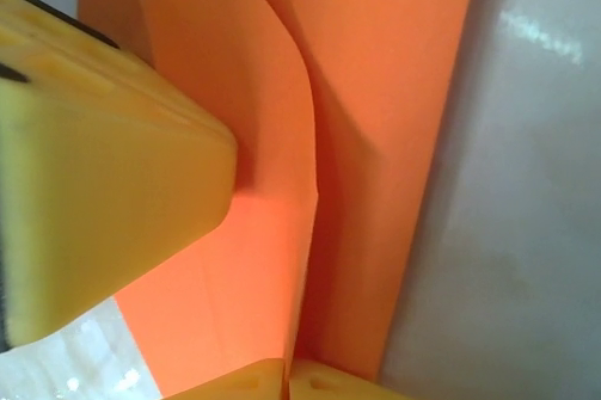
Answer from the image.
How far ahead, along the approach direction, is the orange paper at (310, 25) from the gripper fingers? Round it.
1 centimetre
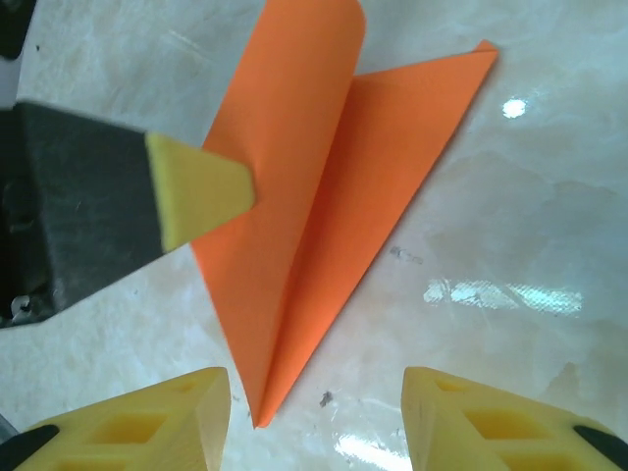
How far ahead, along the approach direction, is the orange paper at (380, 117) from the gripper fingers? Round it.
12 centimetres
